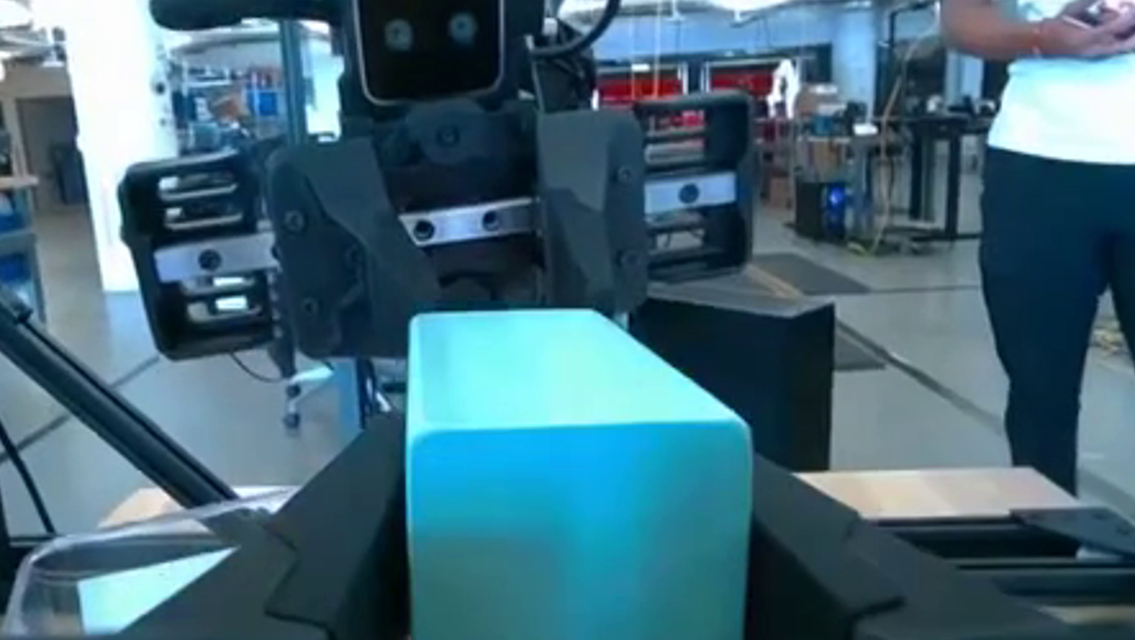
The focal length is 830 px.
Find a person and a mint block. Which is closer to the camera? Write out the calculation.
Person: at (1110, 163), depth ≈ 127.1 cm
Mint block: at (576, 525), depth ≈ 7.2 cm
Compare the depths: 7.2 < 127.1
Closer: mint block
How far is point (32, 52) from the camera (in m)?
5.101
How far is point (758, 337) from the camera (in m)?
2.225
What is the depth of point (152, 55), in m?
5.202
